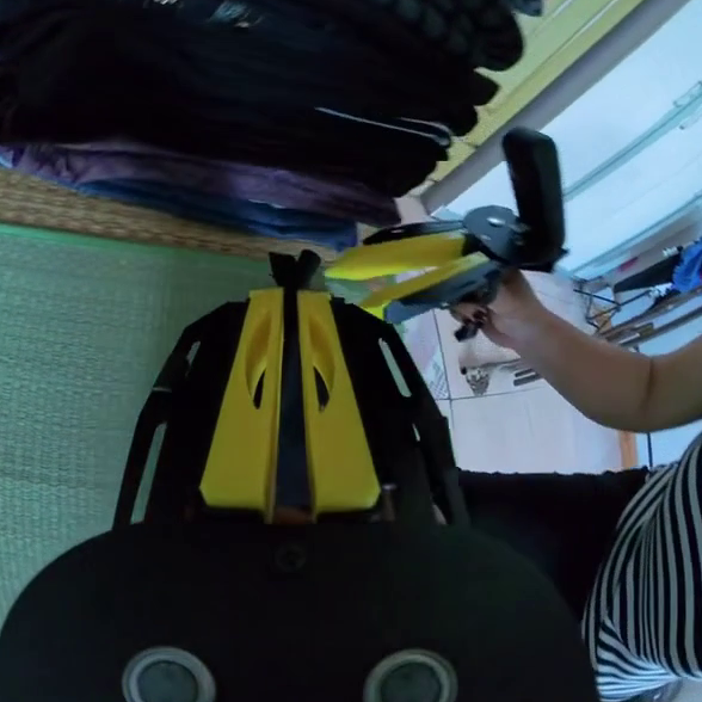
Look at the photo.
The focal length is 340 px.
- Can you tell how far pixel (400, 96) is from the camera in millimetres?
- 253mm
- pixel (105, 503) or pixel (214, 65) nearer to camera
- pixel (214, 65)
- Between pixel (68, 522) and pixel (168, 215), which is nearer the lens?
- pixel (68, 522)
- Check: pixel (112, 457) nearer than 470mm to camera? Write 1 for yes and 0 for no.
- 1
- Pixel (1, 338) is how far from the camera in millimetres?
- 207mm
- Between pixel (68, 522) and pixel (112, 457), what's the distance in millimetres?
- 79mm
